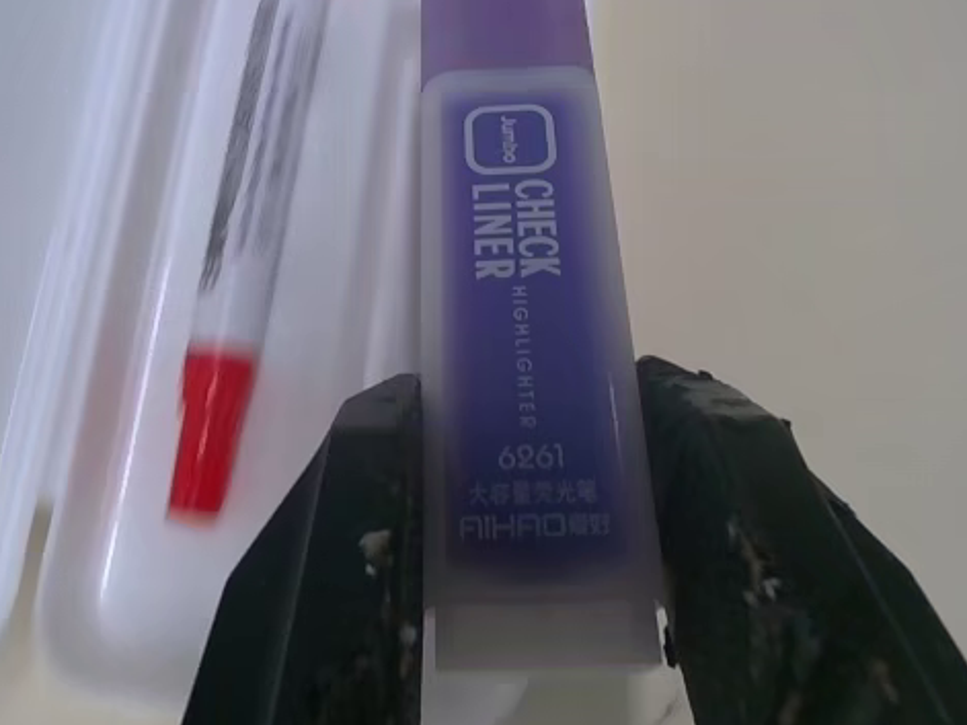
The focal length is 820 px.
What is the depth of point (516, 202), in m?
0.09
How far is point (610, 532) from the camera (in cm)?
7.9
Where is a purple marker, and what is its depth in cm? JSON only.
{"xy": [540, 543], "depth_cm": 7.9}
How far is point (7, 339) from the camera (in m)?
0.15
